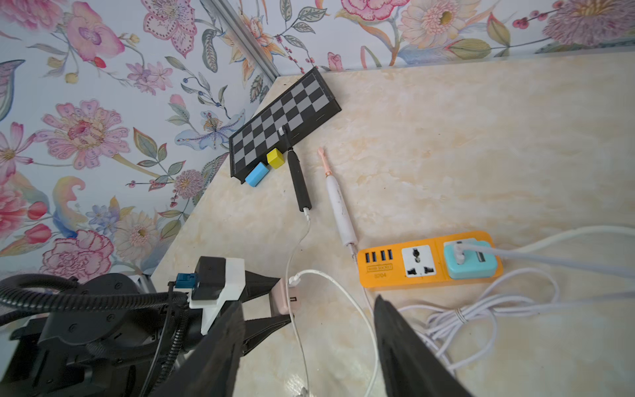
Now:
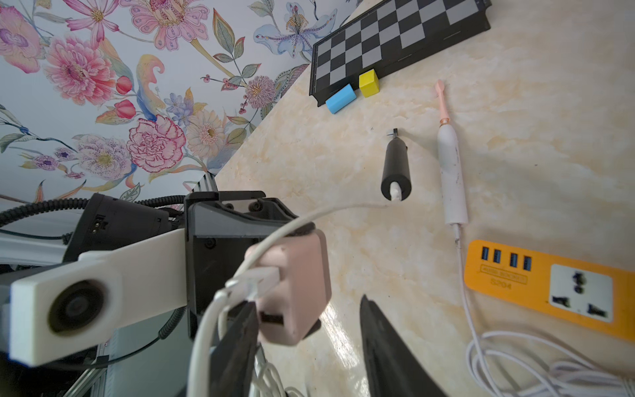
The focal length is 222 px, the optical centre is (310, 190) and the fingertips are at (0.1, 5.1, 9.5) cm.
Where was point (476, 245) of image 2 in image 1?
[361, 254]
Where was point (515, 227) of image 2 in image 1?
[385, 233]
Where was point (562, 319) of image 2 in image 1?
[416, 285]
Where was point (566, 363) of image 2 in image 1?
[431, 316]
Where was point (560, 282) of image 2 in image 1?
[408, 259]
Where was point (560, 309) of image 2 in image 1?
[412, 277]
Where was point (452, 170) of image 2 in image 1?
[338, 206]
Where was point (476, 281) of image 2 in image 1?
[367, 280]
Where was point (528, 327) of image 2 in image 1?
[407, 300]
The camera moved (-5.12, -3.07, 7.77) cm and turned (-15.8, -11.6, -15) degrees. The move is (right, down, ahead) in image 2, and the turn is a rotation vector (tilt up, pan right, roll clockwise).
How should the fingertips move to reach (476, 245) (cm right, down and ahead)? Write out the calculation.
Same point in image 1: (361, 254)
Lens distortion: small
Without the rotation = (361, 254) rotated by (15.8, 11.6, 15) degrees = (396, 210)
Shift in x = 396 - 476 = -80 px
Pixels from centre = 396 - 310 = 86 px
Depth = (focal length × move right - pixels from centre × move ahead) / shift = (222 × (-5.12) - 86 × 7.77) / (-80) = (-1136.64 - 668.22) / (-80) = -1804.86 / (-80) = 22.6 cm
Right of the camera ≈ 17.0 cm
Down from the camera ≈ 5.2 cm
From the fingertips = (right, down, depth) - fingertips = (17.0, 5.2, 22.6) - (0.1, 5.1, 9.5) = (16.9, 0.1, 13.1) cm
If I closed now, would that point be between the fingertips? no
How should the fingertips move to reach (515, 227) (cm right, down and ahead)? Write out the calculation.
Same point in image 1: (385, 233)
Lens distortion: small
Without the rotation = (385, 233) rotated by (15.8, 11.6, 15) degrees = (429, 198)
Shift in x = 429 - 515 = -86 px
Pixels from centre = 429 - 310 = 119 px
Depth = (focal length × move right - pixels from centre × move ahead) / shift = (222 × (-5.12) - 119 × 7.77) / (-86) = (-1136.64 - 924.63) / (-86) = -2061.27 / (-86) = 24.0 cm
Right of the camera ≈ 22.3 cm
Down from the camera ≈ 3.8 cm
From the fingertips = (right, down, depth) - fingertips = (22.3, 3.8, 24.0) - (0.1, 5.1, 9.5) = (22.2, -1.3, 14.5) cm
If I closed now, would that point be between the fingertips? no
